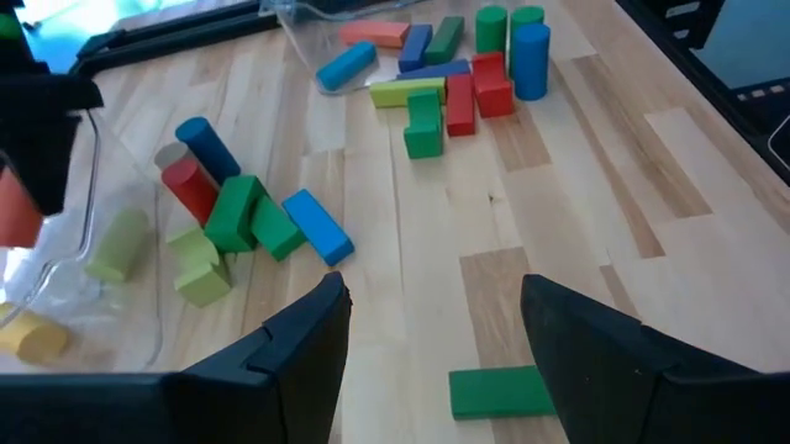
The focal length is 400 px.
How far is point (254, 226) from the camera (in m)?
0.329
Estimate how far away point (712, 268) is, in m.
0.250
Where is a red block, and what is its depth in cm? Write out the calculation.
Pixel: (491, 84)
Opposite edges: (474, 87), (509, 82)
Size in the image = sqrt((509 - 474)^2 + (87 - 82)^2) = 35 px
Physical size: about 3.1 cm
Depth = focal length * physical size / size in the image = 400 * 3.1 / 35 = 35.4 cm
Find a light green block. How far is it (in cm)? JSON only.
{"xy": [388, 91], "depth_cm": 40.0}
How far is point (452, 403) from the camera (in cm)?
22.0
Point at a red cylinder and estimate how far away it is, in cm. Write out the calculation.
Pixel: (185, 178)
Opposite edges: (173, 163), (212, 208)
Size in the image = sqrt((212 - 173)^2 + (208 - 163)^2) = 60 px
Physical size: about 4.6 cm
Depth = focal length * physical size / size in the image = 400 * 4.6 / 60 = 30.7 cm
